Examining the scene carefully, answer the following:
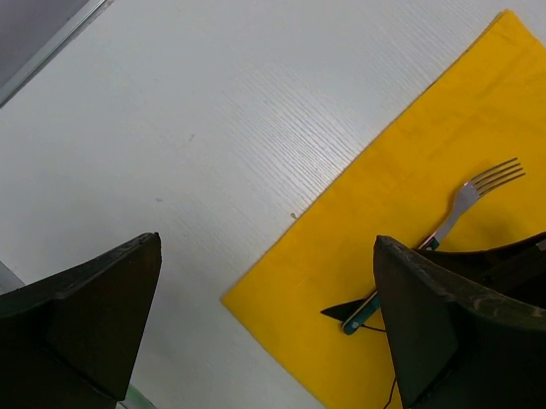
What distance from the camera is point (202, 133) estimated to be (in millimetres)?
347

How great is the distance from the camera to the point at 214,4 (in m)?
0.350

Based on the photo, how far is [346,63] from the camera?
35.3 cm

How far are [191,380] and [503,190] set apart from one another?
1.093ft

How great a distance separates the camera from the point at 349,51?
354mm

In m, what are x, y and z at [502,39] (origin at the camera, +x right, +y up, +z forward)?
(0.218, 0.156, 0.359)

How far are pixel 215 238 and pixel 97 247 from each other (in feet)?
0.342

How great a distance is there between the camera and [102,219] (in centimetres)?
34.3

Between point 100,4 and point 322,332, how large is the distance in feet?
1.182

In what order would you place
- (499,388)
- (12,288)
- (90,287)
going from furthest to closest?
(12,288) > (90,287) > (499,388)

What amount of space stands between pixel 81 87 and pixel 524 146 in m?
0.411

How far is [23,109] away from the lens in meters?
0.342

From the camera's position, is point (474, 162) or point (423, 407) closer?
point (423, 407)

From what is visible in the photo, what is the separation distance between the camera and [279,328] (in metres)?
0.345

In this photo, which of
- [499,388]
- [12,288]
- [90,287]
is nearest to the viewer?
[499,388]

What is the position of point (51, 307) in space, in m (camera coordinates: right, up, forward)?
(-0.047, -0.022, 0.082)

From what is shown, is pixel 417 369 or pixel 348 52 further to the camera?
pixel 348 52

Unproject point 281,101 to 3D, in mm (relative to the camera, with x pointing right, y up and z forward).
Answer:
(8, 94, 350)

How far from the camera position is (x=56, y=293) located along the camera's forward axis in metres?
0.089

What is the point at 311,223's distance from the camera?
1.137 ft

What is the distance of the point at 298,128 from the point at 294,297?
0.151m

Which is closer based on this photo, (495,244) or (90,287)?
(90,287)

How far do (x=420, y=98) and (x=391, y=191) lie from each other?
91 millimetres
